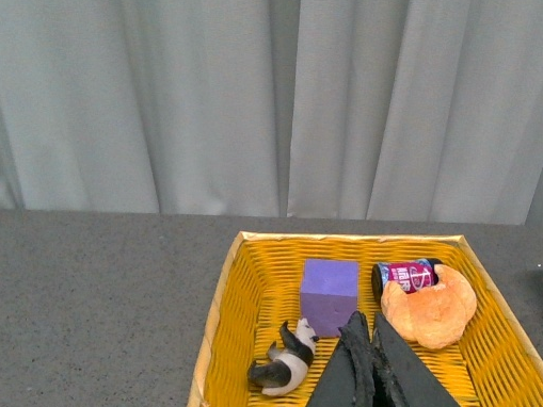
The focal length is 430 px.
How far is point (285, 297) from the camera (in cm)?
49.4
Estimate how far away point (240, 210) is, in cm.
64.8
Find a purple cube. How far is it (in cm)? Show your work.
Location: (330, 280)
Endpoints: (329, 260), (329, 336)
Size in pixels = 336 - 260 = 76 px
Physical size ~ 7.8 cm
Depth = focal length * physical size / size in pixels = 430 * 7.8 / 76 = 44.1 cm
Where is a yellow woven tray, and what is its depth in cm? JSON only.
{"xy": [494, 371], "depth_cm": 39.2}
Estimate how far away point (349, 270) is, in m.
0.443
